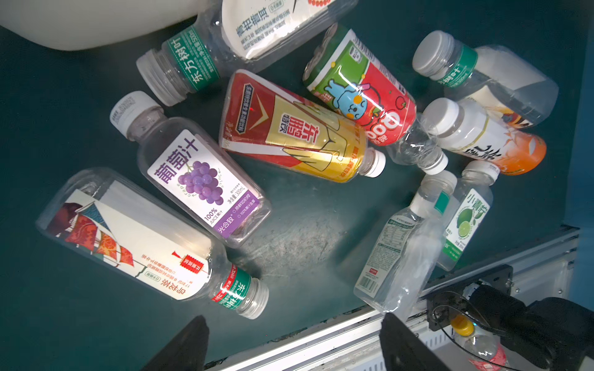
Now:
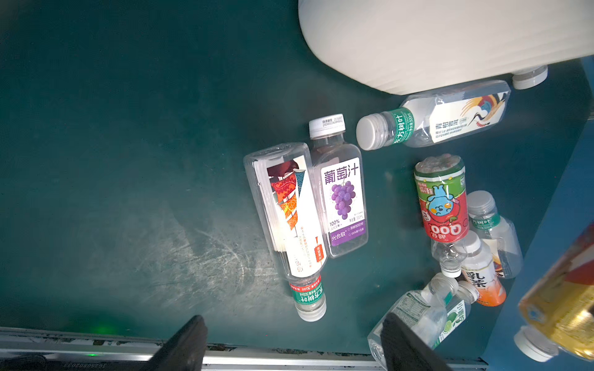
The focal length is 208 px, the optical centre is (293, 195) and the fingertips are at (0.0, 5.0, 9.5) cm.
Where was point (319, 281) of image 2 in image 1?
[232, 282]
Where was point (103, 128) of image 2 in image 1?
out of view
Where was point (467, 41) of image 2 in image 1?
out of view
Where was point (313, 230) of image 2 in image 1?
[163, 249]
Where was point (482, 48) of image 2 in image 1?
out of view
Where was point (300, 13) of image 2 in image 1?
out of view
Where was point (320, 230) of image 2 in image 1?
[174, 242]
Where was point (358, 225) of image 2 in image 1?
[245, 200]
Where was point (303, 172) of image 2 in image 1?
[92, 206]
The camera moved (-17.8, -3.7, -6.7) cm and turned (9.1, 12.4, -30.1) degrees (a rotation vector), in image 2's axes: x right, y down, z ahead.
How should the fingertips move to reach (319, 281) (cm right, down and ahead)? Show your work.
Same point in image 1: (232, 282)
Lens distortion: small
With the camera's turn undone = (232, 282) rotated by (-9.1, -12.4, 30.1) degrees = (120, 270)
Disparity in x = 120 - 319 = -199 px
Pixels from centre = 120 - 293 = -173 px
Depth = (focal length · move right - pixels from centre · move ahead) / disparity = (208 · (-17.8) - (-173) · (-6.7)) / (-199) = (-3702.4 - 1159.1) / (-199) = -4861.5 / (-199) = 24.4 cm
Right of the camera ≈ 3.0 cm
Down from the camera ≈ 9.4 cm
Offset = (right, down, depth) - fingertips = (3.0, 9.4, 24.4) - (0.0, 5.0, 9.5) = (3.0, 4.4, 14.9) cm
Between the fingers? no
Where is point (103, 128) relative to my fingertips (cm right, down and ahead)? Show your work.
Same point in image 1: out of view, so can't triangulate
Estimated depth ≈ 18.2 cm
Right of the camera ≈ -16.7 cm
Down from the camera ≈ -5.6 cm
Offset = (right, down, depth) - fingertips = (-16.7, -5.6, 18.2) - (0.0, 5.0, 9.5) = (-16.7, -10.6, 8.7) cm
Between the fingers? no
